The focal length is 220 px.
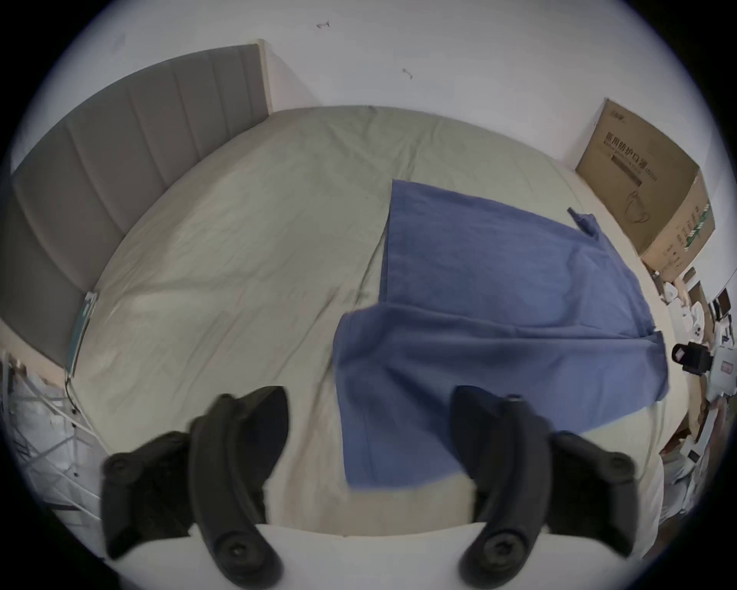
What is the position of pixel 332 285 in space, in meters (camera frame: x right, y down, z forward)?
(-0.036, -0.010, 0.212)

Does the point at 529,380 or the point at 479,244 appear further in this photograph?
the point at 479,244

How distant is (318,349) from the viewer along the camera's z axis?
0.178 meters

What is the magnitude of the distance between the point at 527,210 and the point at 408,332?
354mm

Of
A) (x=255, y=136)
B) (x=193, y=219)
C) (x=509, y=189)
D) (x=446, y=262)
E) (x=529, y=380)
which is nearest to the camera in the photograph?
(x=529, y=380)

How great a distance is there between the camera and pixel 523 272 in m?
0.238

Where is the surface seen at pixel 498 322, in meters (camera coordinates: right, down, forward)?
(0.132, 0.027, 0.198)

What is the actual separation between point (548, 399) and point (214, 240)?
0.437 m

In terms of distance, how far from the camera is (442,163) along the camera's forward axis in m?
0.376

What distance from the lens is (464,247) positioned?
250mm

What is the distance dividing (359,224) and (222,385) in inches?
9.02

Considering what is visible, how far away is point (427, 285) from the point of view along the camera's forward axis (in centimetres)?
21.6

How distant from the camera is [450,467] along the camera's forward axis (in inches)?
5.05

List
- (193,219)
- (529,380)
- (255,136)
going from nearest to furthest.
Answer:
(529,380) → (193,219) → (255,136)

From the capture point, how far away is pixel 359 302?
0.669 ft

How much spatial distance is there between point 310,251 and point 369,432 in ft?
0.622

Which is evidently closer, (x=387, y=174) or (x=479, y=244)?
(x=479, y=244)

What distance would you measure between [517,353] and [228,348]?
27.3cm

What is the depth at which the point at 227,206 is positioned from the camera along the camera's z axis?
0.932ft

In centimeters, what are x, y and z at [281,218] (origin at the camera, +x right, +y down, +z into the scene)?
(-11.6, -10.3, 26.4)

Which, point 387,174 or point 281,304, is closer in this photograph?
point 281,304

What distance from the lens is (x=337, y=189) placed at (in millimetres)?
301

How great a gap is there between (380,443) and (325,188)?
0.327 metres
